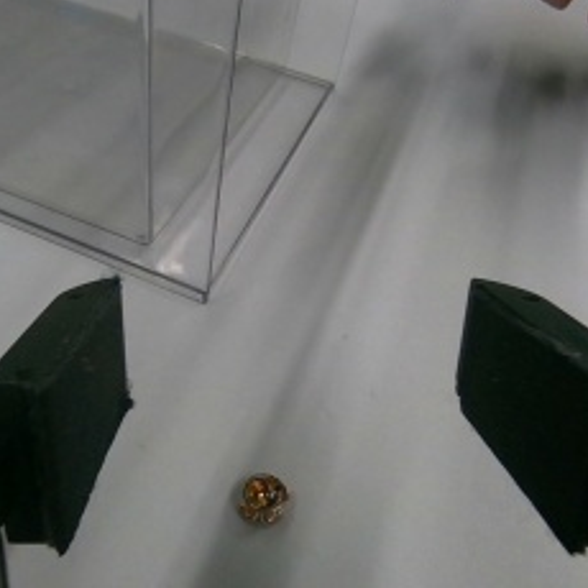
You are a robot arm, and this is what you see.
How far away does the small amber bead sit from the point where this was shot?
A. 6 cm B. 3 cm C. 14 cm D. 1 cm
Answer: C
